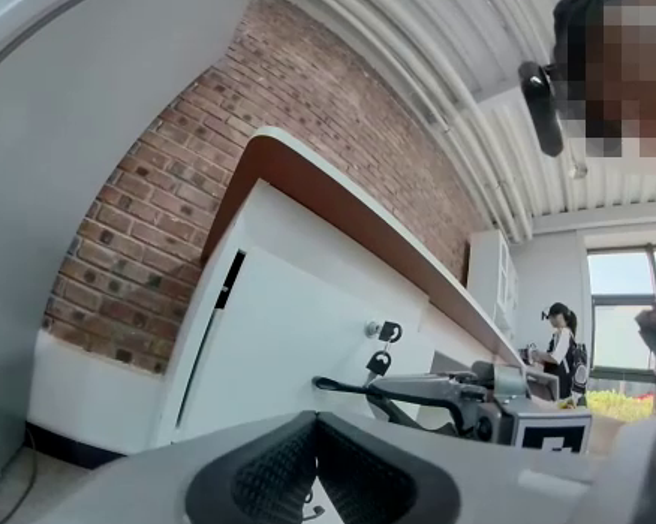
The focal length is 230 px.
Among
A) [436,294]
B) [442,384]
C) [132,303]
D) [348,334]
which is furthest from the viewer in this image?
[132,303]

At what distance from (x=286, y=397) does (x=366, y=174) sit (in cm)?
118.5

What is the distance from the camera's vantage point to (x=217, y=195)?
0.716 m

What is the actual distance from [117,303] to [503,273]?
7.802 ft

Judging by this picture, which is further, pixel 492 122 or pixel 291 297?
pixel 492 122

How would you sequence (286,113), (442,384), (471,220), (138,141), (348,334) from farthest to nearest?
(471,220) → (286,113) → (138,141) → (348,334) → (442,384)

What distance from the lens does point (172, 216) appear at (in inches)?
24.39

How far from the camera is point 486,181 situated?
6.851 feet

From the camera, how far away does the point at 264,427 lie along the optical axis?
3.02 inches

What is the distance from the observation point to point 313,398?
0.222 m

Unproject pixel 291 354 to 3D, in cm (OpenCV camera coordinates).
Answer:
(-3.8, 9.4, 21.7)

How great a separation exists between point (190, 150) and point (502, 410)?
0.959m

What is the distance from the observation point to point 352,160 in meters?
1.143

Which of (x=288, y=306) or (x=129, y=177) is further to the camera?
(x=129, y=177)

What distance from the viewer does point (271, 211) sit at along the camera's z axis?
230mm

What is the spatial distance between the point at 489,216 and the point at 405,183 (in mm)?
1805

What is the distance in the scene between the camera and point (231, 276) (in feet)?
0.659

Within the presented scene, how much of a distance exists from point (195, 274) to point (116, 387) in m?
0.405

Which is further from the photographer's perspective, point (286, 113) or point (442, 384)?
point (286, 113)

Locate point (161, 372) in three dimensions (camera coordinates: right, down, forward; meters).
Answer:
(-0.500, 0.312, 0.518)

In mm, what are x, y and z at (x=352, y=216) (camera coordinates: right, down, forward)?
(27, -50, 246)

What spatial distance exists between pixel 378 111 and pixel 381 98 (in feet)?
0.588

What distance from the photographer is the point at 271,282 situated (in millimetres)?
218
